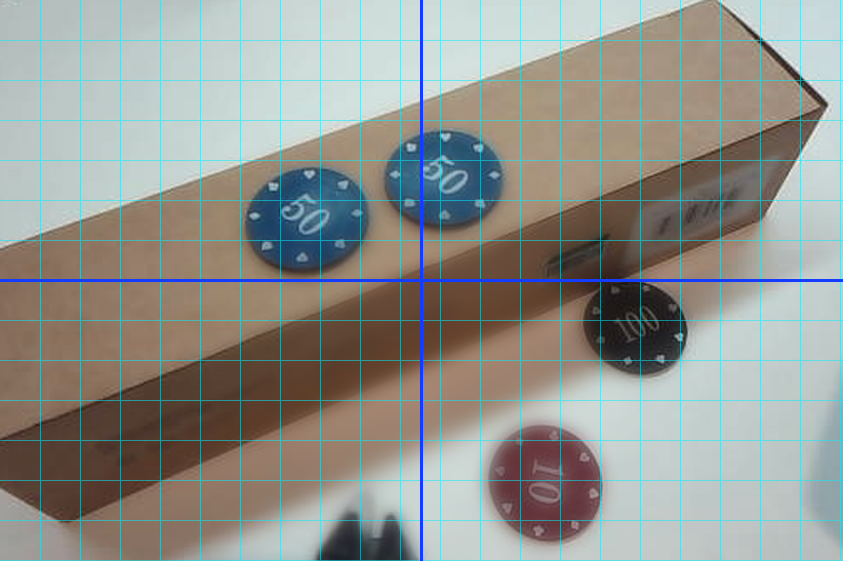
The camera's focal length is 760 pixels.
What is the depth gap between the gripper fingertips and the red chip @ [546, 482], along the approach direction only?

13 centimeters.

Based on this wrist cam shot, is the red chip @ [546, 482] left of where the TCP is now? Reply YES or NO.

NO.

